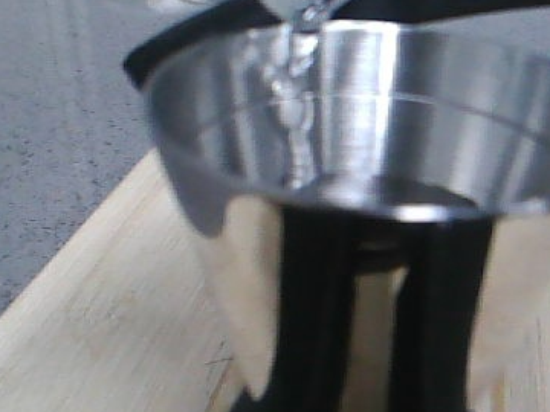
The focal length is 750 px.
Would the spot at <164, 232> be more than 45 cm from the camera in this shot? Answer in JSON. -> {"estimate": false}
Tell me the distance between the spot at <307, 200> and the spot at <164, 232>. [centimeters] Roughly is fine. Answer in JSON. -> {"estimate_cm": 22}
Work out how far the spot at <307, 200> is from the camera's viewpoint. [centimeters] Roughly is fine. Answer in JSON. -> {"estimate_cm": 6}
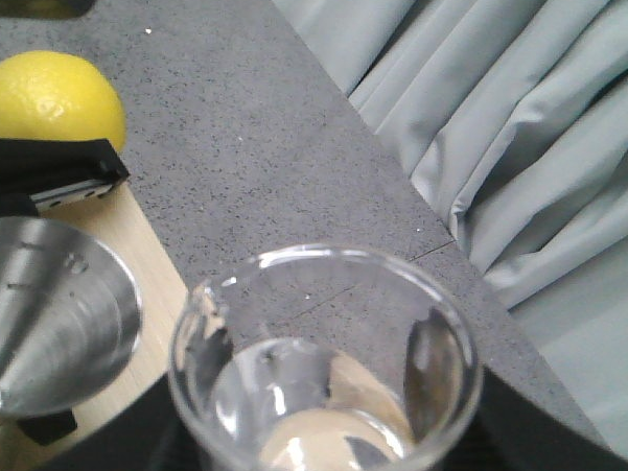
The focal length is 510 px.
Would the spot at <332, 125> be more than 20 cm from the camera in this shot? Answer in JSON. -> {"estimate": true}
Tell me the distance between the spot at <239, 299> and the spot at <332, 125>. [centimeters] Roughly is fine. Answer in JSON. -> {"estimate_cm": 43}
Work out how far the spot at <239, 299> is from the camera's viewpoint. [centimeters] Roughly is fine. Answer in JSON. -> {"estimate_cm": 11}
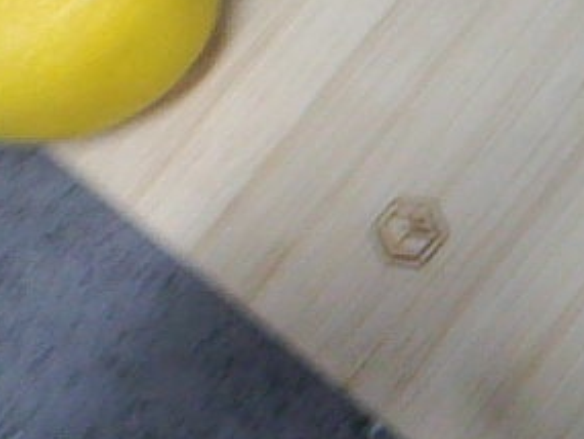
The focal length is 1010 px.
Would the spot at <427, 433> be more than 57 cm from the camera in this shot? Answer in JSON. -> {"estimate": false}
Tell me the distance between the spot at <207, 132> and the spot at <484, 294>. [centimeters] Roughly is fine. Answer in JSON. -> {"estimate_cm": 8}
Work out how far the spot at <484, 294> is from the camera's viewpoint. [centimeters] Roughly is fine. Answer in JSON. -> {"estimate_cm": 23}
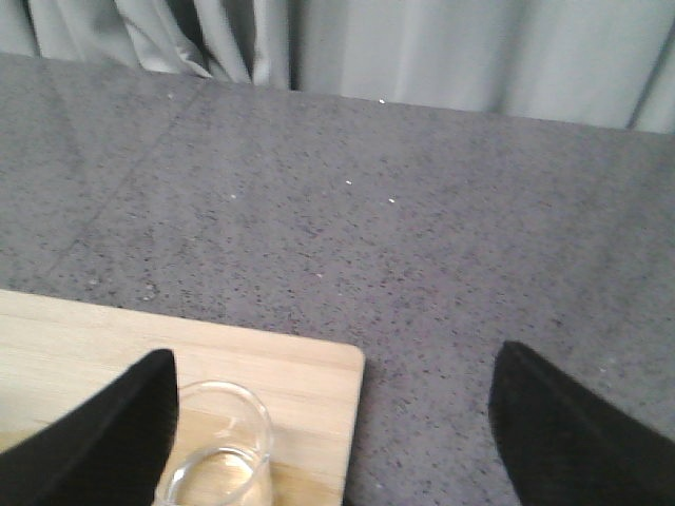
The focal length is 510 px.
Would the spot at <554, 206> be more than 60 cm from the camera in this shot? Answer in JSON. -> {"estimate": false}
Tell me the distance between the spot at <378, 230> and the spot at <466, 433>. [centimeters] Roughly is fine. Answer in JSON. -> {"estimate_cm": 16}
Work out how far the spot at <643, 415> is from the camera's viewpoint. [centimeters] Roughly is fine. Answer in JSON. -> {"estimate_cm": 28}
